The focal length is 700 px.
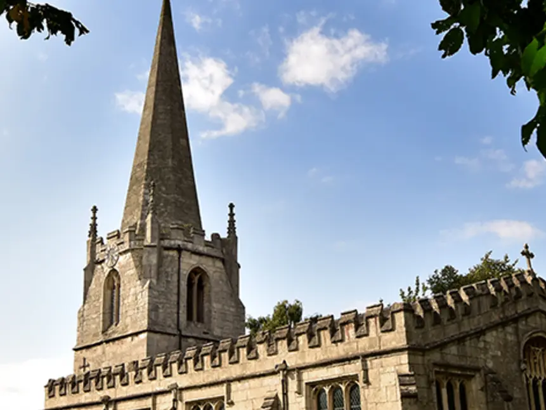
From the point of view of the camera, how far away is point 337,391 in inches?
649

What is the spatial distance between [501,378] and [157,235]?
49.3 feet

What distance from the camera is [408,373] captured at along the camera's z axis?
1498 cm

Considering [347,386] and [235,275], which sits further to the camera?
[235,275]

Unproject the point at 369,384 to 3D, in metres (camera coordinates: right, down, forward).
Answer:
(2.16, 4.01, 15.57)

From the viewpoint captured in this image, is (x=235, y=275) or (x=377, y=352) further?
(x=235, y=275)

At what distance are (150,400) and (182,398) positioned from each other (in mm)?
1442

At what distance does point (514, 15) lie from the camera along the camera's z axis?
10.3ft

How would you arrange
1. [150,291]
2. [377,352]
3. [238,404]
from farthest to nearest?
[150,291] > [238,404] > [377,352]

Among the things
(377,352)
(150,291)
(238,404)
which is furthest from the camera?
(150,291)

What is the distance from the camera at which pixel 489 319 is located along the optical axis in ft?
56.1

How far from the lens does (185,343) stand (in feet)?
88.5

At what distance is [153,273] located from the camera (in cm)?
2693

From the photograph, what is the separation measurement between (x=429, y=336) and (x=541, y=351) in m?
5.16

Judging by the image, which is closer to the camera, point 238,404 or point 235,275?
point 238,404

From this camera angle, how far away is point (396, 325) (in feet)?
50.6

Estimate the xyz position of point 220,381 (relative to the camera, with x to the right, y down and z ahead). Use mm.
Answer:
(-1427, 4768, 18898)

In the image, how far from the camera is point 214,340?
2798cm

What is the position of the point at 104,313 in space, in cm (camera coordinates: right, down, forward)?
(-681, 438, 2832)

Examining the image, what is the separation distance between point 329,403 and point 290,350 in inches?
65.4

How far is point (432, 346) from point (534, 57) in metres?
13.8

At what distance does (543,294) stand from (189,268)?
1404cm

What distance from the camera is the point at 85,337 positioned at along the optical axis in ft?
94.4
